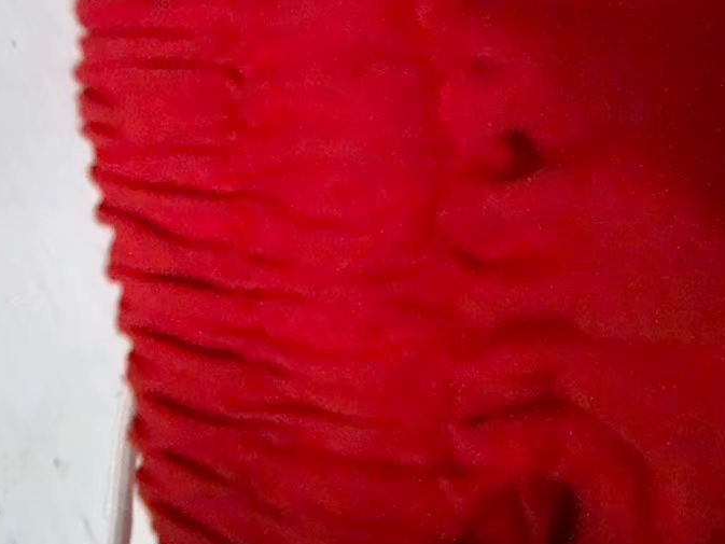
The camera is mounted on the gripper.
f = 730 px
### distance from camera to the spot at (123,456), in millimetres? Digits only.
130

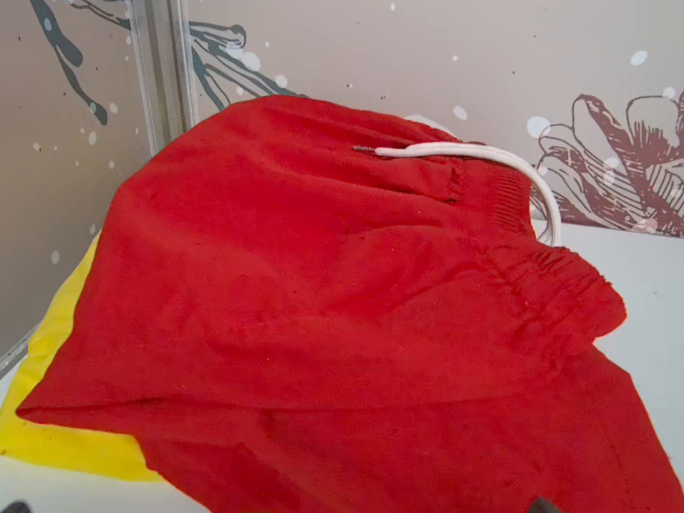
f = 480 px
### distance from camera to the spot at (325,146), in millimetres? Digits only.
336

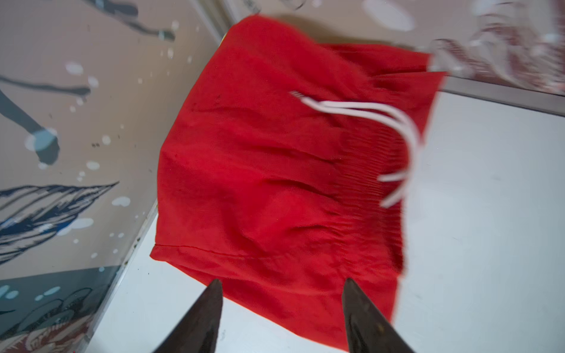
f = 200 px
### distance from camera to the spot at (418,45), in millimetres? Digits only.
261

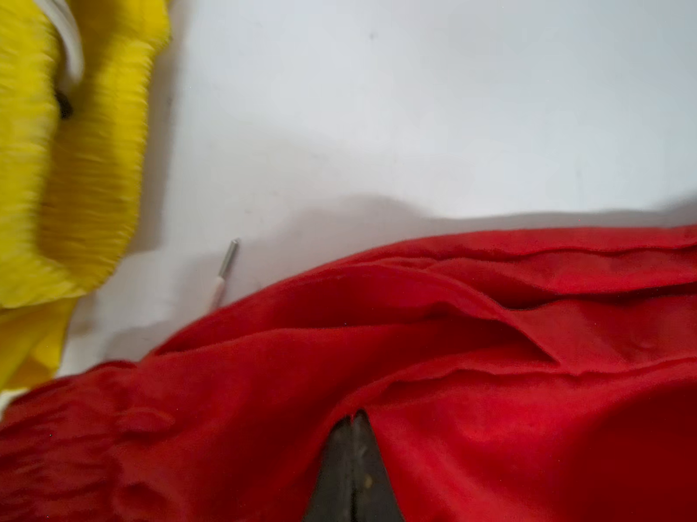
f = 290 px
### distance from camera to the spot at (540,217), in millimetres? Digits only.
154

